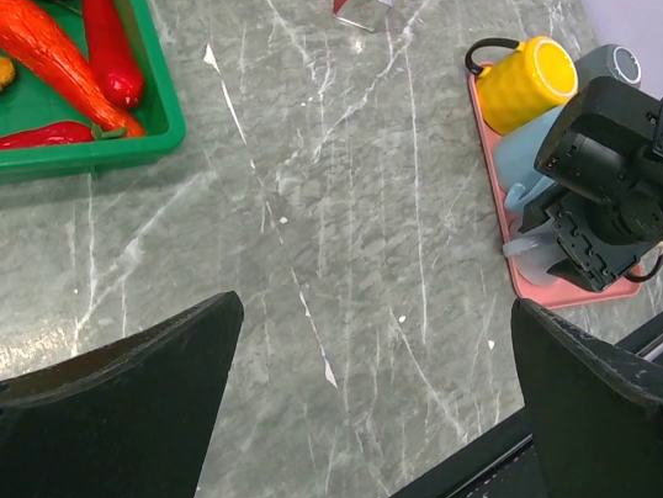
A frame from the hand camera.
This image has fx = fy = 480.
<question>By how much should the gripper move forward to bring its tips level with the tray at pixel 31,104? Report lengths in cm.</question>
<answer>About 22.2 centimetres</answer>
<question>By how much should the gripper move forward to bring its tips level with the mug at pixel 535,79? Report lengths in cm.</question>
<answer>About 37.9 centimetres</answer>
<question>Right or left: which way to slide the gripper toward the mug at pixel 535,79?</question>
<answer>Right</answer>
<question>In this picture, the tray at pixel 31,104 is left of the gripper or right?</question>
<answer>Left</answer>
